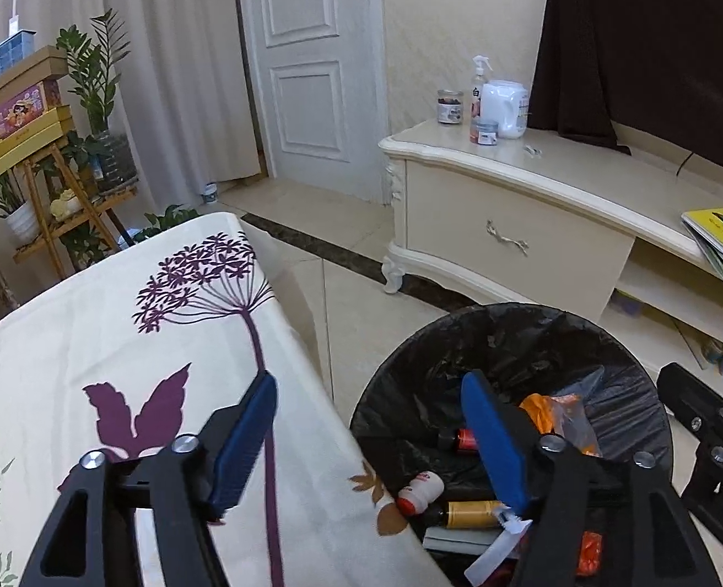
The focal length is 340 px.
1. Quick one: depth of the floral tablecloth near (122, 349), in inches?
It's roughly 8.0 in from the lens.
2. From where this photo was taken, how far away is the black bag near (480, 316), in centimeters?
The depth is 30.7 cm.
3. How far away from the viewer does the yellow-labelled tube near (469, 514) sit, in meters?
It's roughly 0.219 m from the lens.
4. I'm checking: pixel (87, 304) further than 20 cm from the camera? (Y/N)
Y
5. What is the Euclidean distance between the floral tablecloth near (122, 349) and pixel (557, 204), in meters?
Just about 0.754 m.
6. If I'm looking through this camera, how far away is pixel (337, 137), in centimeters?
Around 159.8 cm.
